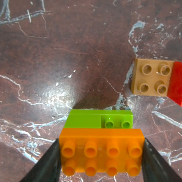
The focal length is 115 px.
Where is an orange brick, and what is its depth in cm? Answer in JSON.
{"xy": [100, 152], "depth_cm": 8.4}
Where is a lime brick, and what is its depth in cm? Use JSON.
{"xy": [83, 122], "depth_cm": 9.8}
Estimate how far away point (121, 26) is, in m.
0.10
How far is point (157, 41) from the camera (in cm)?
10.6
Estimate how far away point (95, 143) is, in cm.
8.2
